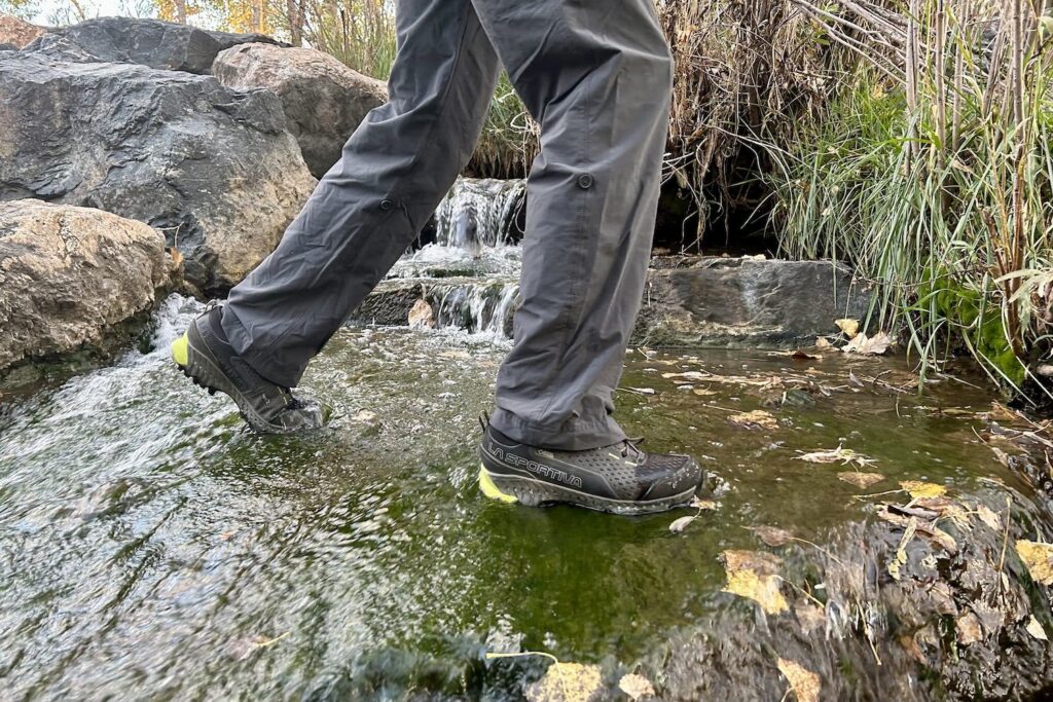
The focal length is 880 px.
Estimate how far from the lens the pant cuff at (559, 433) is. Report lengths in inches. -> Close to 43.2 inches.
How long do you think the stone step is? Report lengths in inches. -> 48.2 inches or so.
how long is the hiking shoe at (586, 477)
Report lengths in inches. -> My estimate is 10.9 inches.
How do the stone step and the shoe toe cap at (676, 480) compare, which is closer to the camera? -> The shoe toe cap is in front.
